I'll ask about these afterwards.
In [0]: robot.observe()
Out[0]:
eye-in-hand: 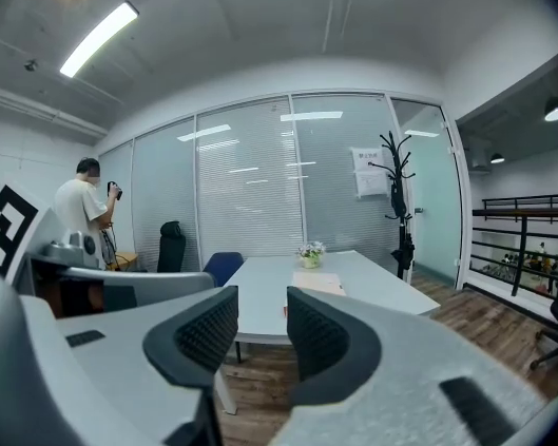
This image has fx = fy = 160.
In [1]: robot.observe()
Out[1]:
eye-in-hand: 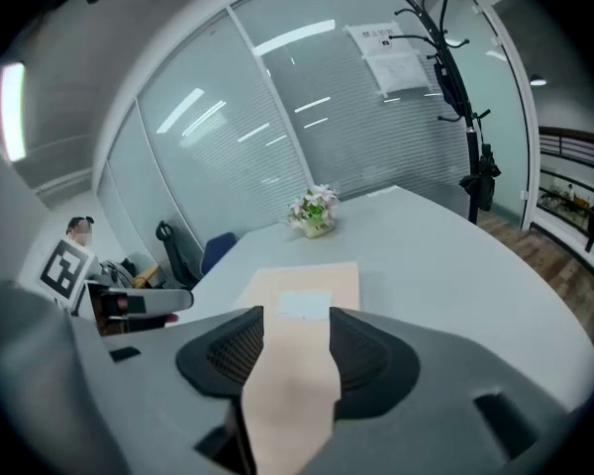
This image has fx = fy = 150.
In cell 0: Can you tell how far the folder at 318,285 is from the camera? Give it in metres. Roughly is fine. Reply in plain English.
Somewhere near 0.7m.
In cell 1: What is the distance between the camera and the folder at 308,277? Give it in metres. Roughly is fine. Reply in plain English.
About 0.3m.
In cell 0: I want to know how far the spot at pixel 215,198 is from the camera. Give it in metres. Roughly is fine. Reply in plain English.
It's roughly 1.5m from the lens.
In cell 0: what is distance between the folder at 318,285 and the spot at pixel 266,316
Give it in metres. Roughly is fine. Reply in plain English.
Best guess: 0.3m.
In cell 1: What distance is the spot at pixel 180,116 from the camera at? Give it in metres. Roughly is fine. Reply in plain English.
It's roughly 0.7m from the lens.
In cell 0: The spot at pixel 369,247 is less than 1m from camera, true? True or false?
false
